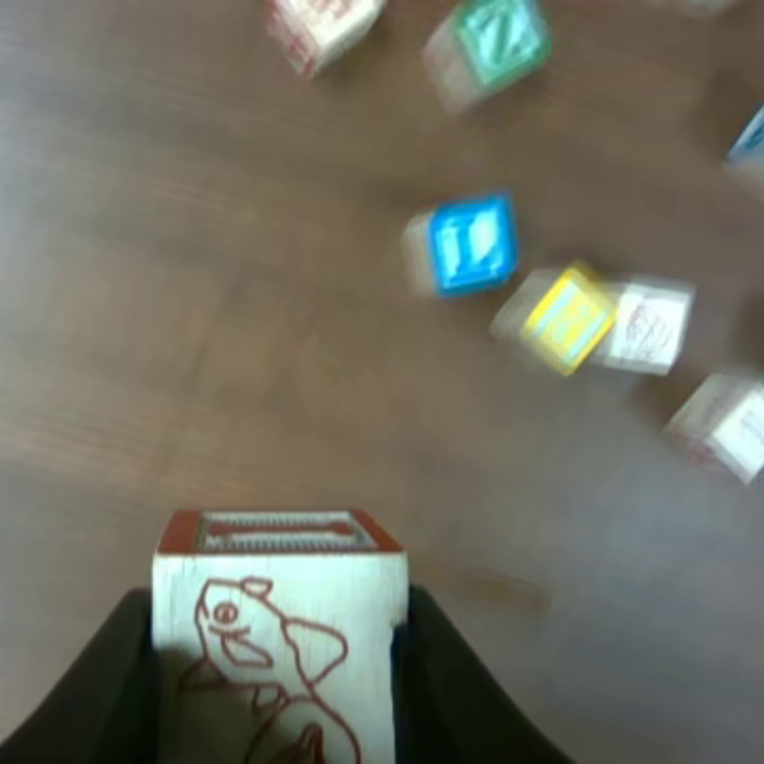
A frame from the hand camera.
- Please work out how wide the blue-edged cube @ x=461, y=234 is.
- 4.6 cm
